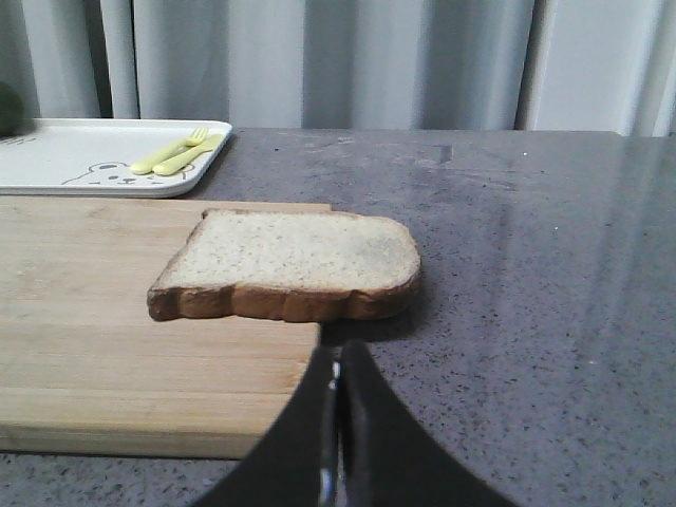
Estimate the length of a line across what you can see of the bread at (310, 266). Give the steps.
Actual size ≈ 13.6 cm
Endpoints: (168, 264), (420, 268)
Size in the image = sqrt((420 - 168)^2 + (268 - 264)^2) = 252 px
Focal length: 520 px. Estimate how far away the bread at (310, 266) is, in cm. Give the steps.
Depth = focal length * actual size / size in the image = 520 * 13.6 / 252 = 28.1 cm
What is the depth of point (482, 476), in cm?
19.8
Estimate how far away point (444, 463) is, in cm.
6.9
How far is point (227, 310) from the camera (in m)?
0.265
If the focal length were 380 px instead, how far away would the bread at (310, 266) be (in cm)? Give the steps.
Depth = focal length * actual size / size in the image = 380 * 13.6 / 252 = 20.5 cm
